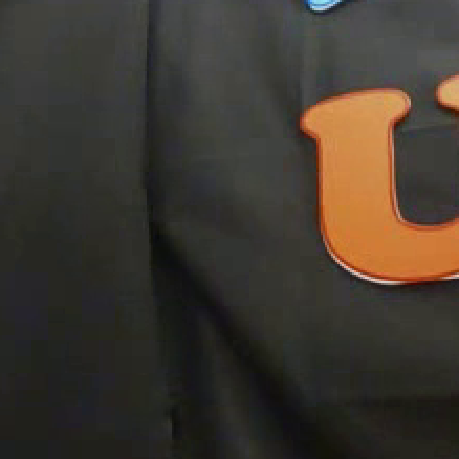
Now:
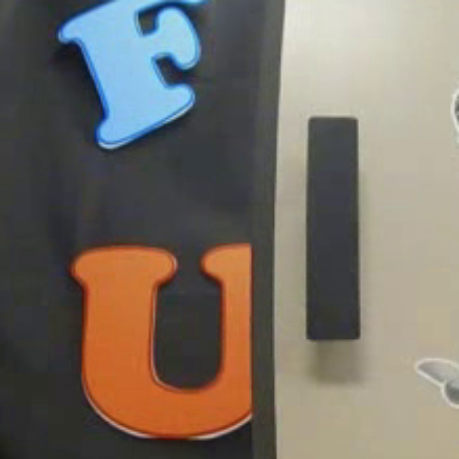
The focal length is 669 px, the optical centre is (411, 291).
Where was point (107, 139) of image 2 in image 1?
[318, 2]
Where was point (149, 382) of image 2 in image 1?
[395, 223]
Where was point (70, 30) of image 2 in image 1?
out of view
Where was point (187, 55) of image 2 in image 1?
out of view
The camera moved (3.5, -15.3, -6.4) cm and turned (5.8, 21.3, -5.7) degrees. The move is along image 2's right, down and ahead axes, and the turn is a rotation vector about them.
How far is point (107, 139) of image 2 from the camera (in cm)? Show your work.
Match in image 1: (318, 2)
Lens distortion: too large to triangulate
Depth by eye ≈ 84.7 cm
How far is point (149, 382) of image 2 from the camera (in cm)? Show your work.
Match in image 1: (395, 223)
Lens distortion: too large to triangulate
Depth by eye ≈ 77.8 cm
